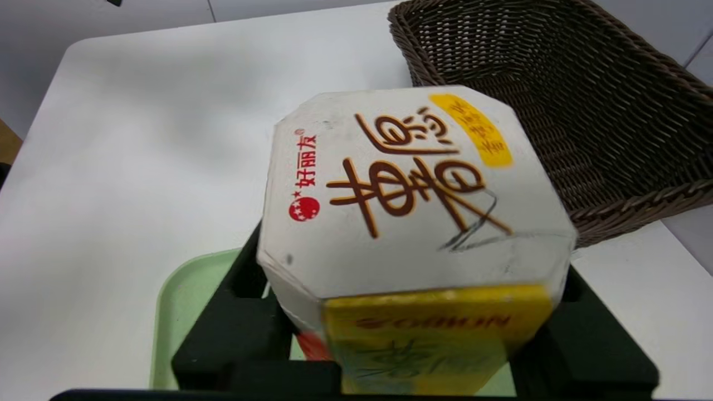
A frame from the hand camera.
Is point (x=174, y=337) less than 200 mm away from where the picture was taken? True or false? false
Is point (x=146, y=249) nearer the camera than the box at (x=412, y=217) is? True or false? false
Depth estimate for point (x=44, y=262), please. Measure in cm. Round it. 30 cm
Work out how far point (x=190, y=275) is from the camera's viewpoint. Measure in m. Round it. 0.29 m
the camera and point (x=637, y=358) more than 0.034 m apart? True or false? true
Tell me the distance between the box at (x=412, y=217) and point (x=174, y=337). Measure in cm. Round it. 26 cm
